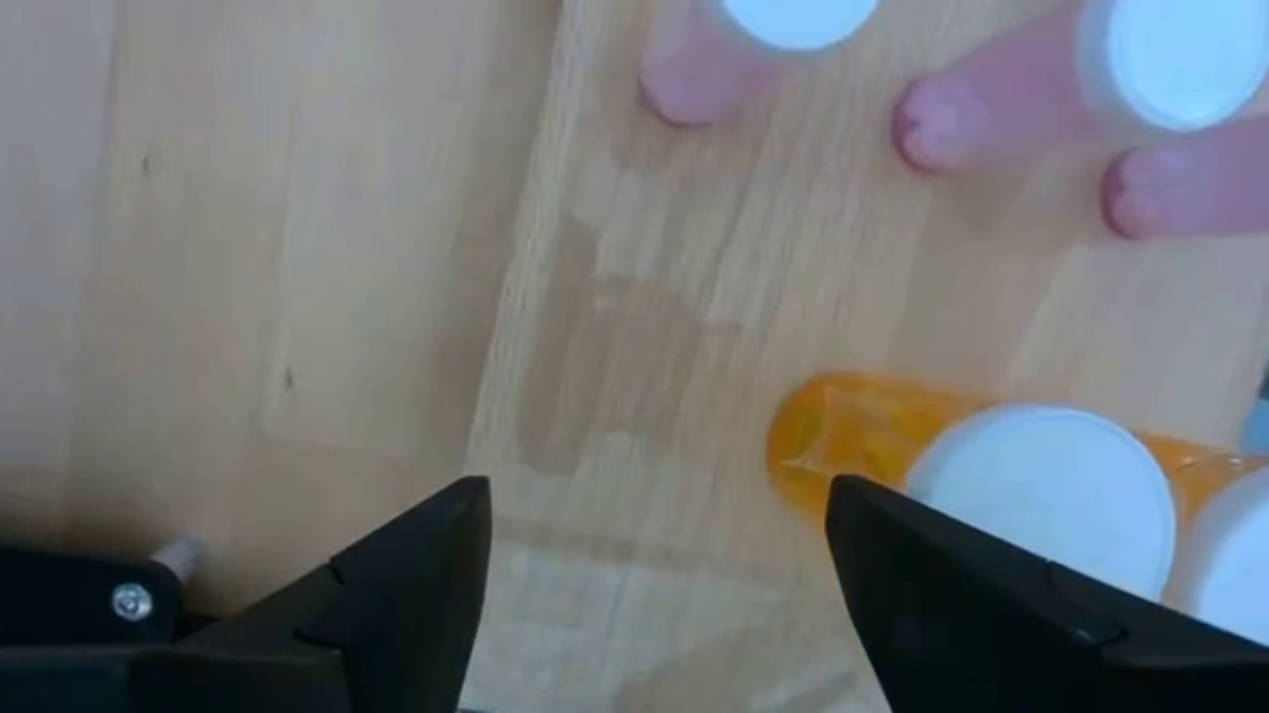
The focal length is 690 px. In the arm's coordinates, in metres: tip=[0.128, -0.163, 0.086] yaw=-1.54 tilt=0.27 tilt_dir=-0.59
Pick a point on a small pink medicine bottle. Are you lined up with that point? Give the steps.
Small pink medicine bottle: at (1120, 67)
Spot straight below the gripper: (598, 440)
Gap right in the picture ~ 0.065 m
Gap up in the picture ~ 0.066 m
Picture right, in the arm's axes = (cos(yaw), sin(yaw)) = (cos(-1.54), sin(-1.54)) = (0.031, -1.000)
Picture up, in the arm's axes = (-sin(yaw), cos(yaw)) = (1.000, 0.031)
Move = gap right * picture right + gap up * picture up = 0.065 * (0.031, -1.000) + 0.066 * (1.000, 0.031) = (0.068, -0.063) m
New position = tip + move = (0.128, -0.163) + (0.068, -0.063) = (0.196, -0.226) m
Distance to move = sqrt(0.068**2 + (-0.063)**2) = 0.093 m
Lined up (within 0.02 m)? 0.093 >= 0.02, so no
